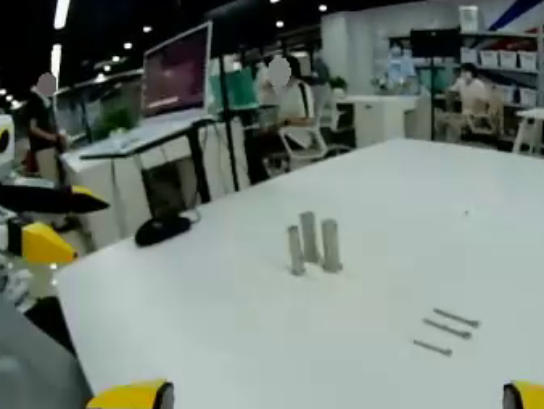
- What depth would a depth sensor at the camera report for the spot at pixel <354, 142> (m)?
- 3.99 metres
- What's the depth to the spot at pixel <147, 37> (m)?
- 4.91 metres
- Quick check: how far is the spot at pixel <433, 377> from the spot at pixel <147, 37> (m)?
- 5.94 metres
- what is distance of the spot at pixel <103, 276> to the camera
Give it in m.
- 0.49 metres
- I want to know how far the spot at pixel <226, 126> is from the camera. Give it in m.
- 2.10 metres
